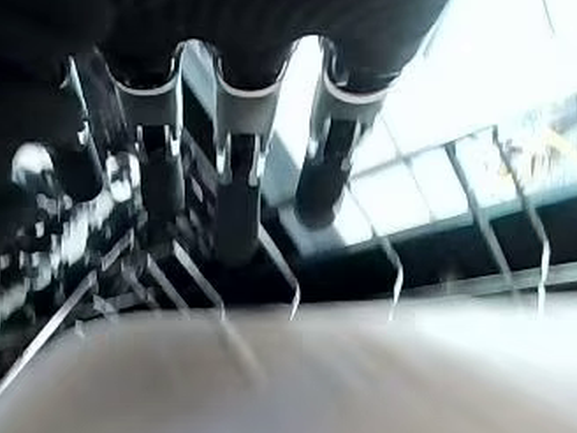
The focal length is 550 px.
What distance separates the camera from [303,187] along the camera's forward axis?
15.4 centimetres

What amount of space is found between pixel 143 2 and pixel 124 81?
4.5cm

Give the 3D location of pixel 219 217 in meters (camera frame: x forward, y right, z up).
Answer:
(0.159, -0.020, 0.000)

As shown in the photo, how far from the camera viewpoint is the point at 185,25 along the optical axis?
0.079m

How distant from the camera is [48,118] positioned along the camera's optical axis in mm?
63

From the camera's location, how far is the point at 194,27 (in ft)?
0.259

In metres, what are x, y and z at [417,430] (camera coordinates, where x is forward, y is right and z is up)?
(0.155, 0.035, -0.059)

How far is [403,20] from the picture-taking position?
0.087 meters

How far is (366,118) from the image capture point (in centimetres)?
13.7

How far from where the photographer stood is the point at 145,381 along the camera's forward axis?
14.3 centimetres

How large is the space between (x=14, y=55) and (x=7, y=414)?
0.406 ft

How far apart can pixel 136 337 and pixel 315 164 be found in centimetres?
7.7

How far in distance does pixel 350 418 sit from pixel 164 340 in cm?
5.8

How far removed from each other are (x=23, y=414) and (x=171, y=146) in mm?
83

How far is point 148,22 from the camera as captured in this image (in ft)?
0.252

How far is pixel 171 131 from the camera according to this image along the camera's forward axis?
133 mm

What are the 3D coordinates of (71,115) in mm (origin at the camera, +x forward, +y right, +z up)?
(69, -28, 13)
